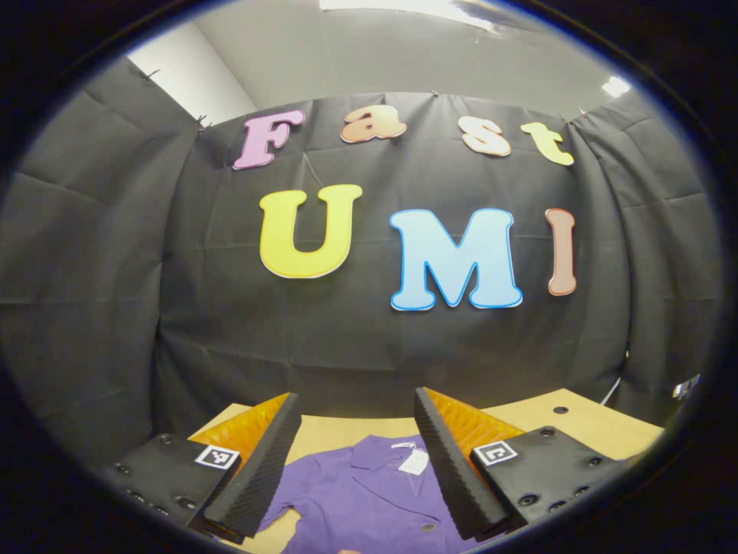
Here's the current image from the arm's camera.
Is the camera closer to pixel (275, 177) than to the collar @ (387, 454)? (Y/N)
N

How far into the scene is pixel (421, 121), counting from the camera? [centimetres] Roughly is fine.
around 76 centimetres

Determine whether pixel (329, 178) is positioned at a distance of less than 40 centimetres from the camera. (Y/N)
N

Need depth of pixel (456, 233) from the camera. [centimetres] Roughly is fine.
around 66 centimetres

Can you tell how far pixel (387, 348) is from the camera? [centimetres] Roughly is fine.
around 64 centimetres

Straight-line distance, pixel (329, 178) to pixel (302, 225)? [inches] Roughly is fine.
around 8 inches

